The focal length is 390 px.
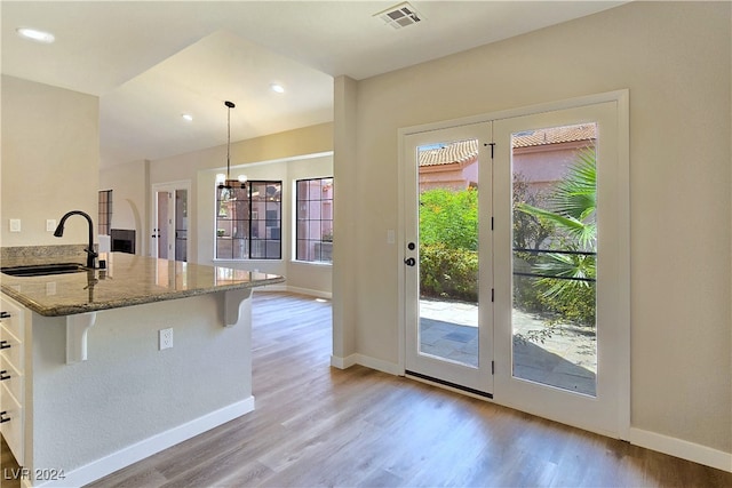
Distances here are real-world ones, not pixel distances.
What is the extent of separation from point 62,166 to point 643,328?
16.3 feet

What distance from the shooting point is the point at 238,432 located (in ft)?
7.59

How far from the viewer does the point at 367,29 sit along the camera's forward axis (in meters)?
2.56

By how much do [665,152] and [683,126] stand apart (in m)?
0.15

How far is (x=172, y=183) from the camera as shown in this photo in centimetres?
798

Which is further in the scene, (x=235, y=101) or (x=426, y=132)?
(x=235, y=101)

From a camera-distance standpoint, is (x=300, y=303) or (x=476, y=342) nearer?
(x=476, y=342)

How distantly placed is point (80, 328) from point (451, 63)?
9.36ft

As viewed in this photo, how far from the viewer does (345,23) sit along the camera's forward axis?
2492mm

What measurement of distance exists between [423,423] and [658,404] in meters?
1.33

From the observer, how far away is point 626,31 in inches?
88.4

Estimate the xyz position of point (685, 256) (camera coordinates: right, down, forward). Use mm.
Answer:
(1739, 68, 2100)

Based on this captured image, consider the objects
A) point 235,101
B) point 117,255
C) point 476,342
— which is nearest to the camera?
point 476,342

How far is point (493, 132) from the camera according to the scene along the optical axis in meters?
2.71

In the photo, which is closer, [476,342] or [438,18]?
[438,18]

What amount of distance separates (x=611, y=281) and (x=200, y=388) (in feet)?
8.29

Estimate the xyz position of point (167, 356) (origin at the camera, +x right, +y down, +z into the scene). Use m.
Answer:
(-1.10, 0.62, 2.14)

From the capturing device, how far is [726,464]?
1986 millimetres

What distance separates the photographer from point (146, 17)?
2438 mm

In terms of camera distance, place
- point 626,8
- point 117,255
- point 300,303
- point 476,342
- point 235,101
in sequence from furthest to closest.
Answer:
point 300,303 > point 235,101 > point 117,255 > point 476,342 > point 626,8

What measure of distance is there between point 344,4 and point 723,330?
8.96 ft

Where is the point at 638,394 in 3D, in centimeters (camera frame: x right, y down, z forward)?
(158, 88, 224)

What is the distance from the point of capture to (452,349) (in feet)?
9.86
